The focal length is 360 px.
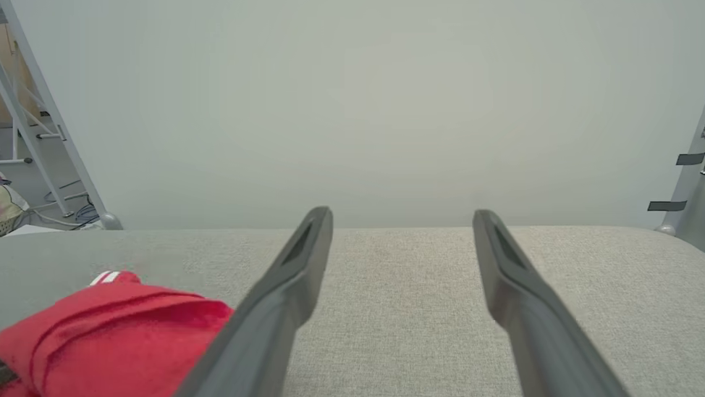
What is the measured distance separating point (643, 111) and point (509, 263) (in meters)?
0.62

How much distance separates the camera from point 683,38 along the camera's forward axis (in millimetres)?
449

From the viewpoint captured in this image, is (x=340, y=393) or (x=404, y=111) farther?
(x=404, y=111)

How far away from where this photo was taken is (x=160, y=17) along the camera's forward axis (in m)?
0.60

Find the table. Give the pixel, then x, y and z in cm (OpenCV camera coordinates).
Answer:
(398, 332), at (4.1, 11.9, 31.8)

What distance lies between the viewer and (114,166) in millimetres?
787

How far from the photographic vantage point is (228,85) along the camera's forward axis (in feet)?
2.08

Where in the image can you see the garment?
(109, 339)

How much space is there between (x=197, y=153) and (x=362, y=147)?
0.33 meters

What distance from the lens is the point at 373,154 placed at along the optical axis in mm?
646

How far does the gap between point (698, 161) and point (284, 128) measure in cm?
72.3

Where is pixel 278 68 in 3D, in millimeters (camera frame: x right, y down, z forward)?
(-123, -217, 599)

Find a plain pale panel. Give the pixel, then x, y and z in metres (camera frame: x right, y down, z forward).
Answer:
[391, 72], at (0.063, -0.205, 0.563)

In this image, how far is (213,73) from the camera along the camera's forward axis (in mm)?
628

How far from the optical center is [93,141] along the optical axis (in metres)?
0.76

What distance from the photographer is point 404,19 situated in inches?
20.38

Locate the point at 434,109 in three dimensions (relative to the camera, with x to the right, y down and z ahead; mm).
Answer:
(138, -149, 581)

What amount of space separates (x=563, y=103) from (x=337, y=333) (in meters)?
0.49

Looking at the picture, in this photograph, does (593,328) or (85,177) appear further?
(85,177)

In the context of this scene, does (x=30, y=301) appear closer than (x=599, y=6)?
Yes
